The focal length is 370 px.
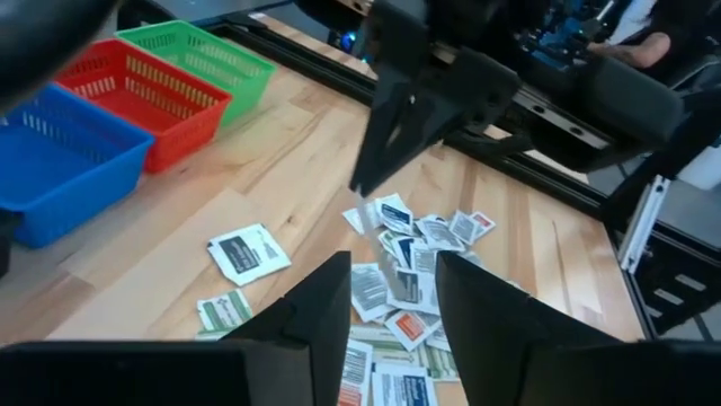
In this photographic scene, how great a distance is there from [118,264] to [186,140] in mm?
137

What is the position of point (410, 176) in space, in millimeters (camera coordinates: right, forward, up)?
(66, 503, 41)

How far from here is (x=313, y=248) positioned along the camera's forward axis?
350 millimetres

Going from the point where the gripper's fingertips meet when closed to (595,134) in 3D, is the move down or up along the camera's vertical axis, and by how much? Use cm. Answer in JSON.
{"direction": "up", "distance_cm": 5.1}

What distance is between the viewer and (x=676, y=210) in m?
2.857

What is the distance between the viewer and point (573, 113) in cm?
16.2

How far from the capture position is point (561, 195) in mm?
598

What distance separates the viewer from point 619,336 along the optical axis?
405 millimetres

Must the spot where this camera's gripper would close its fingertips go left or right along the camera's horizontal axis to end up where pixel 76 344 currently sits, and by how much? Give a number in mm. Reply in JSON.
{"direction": "left", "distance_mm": 38}

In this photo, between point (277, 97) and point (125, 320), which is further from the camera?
point (277, 97)

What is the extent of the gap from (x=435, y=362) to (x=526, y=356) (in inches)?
10.58

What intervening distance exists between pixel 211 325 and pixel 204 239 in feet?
0.270

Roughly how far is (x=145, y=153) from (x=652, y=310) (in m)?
0.801

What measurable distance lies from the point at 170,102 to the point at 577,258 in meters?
0.550

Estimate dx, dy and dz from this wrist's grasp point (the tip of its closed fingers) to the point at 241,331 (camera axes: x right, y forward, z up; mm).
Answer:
(-31, -48, -2)

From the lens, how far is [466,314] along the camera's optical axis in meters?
0.083

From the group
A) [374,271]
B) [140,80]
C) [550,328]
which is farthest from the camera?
[140,80]

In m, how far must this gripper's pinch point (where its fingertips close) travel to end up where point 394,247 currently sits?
0.276

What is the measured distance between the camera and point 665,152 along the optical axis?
0.520 meters

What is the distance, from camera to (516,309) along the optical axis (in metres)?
0.068

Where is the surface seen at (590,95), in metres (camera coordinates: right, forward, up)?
(0.089, 0.142, 0.044)

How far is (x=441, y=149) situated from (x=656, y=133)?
0.462 metres

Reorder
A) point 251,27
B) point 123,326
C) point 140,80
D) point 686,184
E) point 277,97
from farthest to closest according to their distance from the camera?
point 686,184, point 251,27, point 277,97, point 140,80, point 123,326

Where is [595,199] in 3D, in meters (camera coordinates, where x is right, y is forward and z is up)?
(0.392, 0.610, 0.012)

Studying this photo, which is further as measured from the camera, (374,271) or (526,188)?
(526,188)

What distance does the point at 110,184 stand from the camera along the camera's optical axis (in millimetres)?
284

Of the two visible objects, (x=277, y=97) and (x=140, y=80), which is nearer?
(x=140, y=80)
